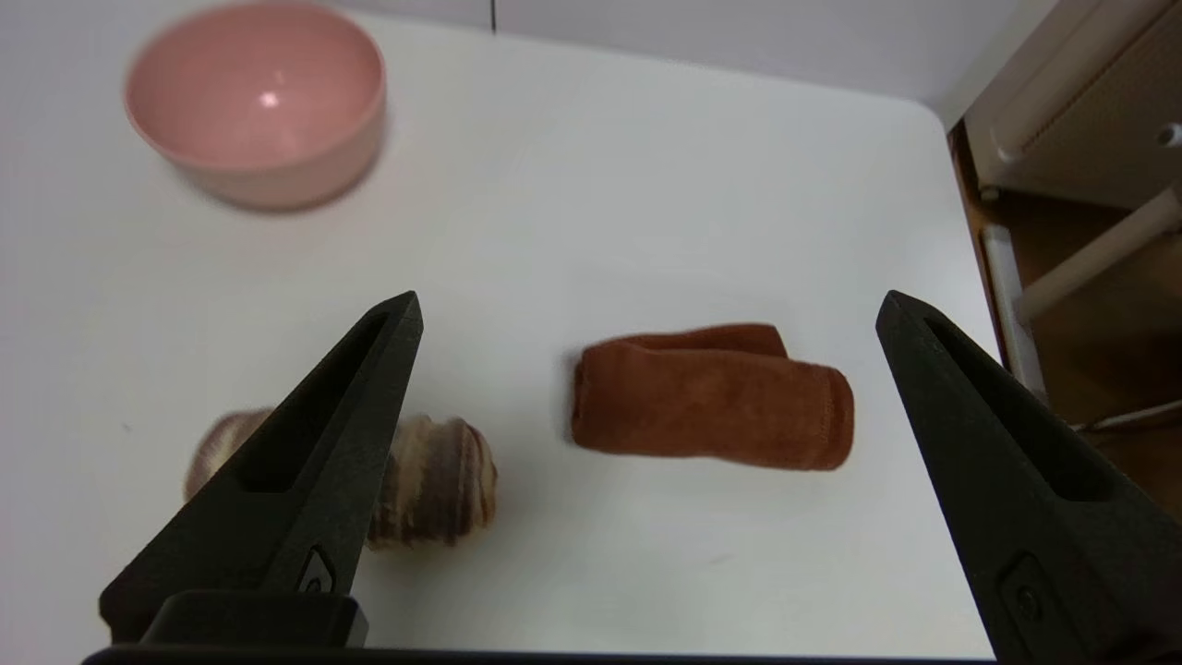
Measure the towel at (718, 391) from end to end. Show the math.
Real size ≈ 15.5 cm
Opposite edges: (573, 378), (853, 404)
Size in pixels = √((853 - 573)² + (404 - 378)²) = 281 px
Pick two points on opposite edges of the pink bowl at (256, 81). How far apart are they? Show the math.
Real size ≈ 14.9 cm
Opposite edges: (126, 104), (384, 104)
Size in pixels = 384 - 126 = 258 px
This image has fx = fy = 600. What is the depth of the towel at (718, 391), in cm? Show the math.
Depth = focal length · real size / size in pixels = 600 · 15.5 / 281 = 33.1 cm
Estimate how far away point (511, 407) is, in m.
0.362
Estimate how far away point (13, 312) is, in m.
0.356
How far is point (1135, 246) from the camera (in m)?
1.080
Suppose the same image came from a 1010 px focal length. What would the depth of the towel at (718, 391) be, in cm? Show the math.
Depth = focal length · real size / size in pixels = 1010 · 15.5 / 281 = 55.7 cm
